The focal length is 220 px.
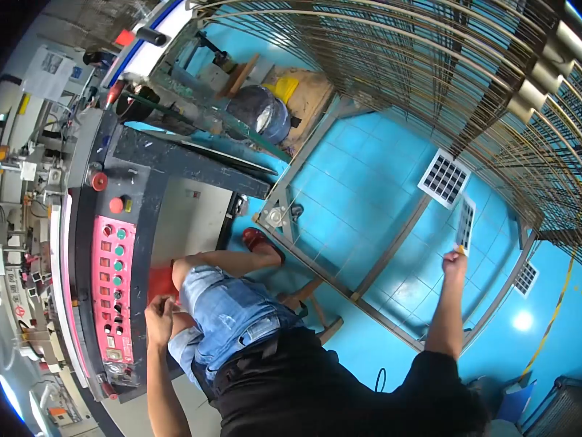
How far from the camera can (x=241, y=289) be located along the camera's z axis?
1.517ft

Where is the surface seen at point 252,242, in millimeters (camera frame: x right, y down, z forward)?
(-191, 121, 1106)

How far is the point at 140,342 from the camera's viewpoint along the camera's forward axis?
53.1 cm

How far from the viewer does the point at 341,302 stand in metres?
0.98

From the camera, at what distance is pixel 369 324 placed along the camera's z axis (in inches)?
37.38

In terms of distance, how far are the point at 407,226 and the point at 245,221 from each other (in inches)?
31.20

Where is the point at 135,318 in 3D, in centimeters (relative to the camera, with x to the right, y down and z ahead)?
(-48.8, 29.8, 51.5)

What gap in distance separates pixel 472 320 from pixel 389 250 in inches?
17.69

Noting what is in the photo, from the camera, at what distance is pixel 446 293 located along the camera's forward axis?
16.70 inches

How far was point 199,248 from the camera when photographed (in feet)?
3.14

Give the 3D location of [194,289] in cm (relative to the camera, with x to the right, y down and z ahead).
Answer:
(-24.5, 17.5, 50.5)

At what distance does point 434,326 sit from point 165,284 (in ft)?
3.16

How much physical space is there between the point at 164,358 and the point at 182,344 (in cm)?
21.8

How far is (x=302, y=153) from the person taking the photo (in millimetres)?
893

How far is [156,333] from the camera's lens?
360mm

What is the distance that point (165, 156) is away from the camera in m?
0.49

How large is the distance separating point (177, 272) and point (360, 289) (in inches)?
24.66
